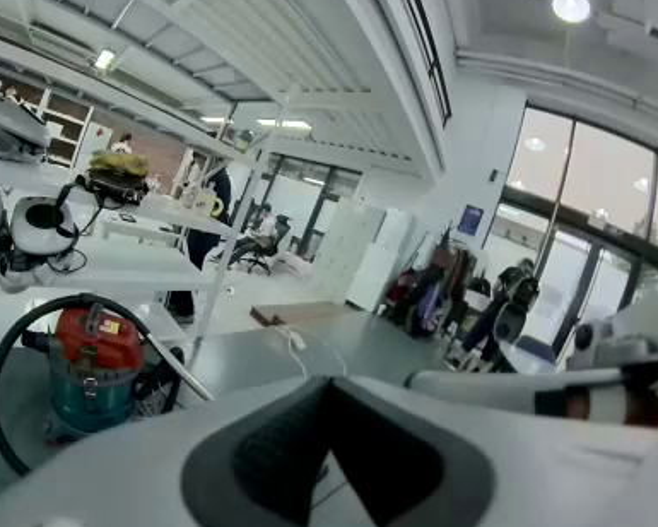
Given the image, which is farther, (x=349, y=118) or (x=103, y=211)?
(x=349, y=118)

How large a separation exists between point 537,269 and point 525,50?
11.840ft

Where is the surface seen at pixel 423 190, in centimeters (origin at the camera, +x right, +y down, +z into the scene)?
(161.8, -123.6, 417.5)

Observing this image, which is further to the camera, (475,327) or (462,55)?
(462,55)

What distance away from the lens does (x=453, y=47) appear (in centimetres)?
338.7

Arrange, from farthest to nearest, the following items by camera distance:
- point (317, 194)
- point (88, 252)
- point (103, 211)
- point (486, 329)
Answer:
point (317, 194) → point (486, 329) → point (103, 211) → point (88, 252)

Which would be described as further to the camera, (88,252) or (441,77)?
(441,77)

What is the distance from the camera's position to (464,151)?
387.0cm

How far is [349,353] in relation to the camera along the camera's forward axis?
2231 millimetres

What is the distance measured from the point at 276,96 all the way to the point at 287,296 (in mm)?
2932

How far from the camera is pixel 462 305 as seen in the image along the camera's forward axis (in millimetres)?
3478

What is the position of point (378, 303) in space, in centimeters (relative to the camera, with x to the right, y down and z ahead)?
(76.9, 62.7, 394.7)

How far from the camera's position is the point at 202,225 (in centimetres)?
130.4

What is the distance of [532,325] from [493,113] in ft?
11.761

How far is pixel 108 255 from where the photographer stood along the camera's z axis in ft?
3.900

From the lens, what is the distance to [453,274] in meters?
3.498

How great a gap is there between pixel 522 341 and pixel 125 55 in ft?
20.847

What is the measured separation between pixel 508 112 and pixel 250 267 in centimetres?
526.8

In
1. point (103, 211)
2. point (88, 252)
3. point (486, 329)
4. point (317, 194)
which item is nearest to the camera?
point (88, 252)

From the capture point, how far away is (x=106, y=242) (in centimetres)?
132.6

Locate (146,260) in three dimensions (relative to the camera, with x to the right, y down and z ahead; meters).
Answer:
(-1.111, -0.005, 1.369)

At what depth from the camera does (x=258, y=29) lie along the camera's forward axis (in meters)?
2.011

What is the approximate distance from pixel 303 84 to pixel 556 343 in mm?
5290
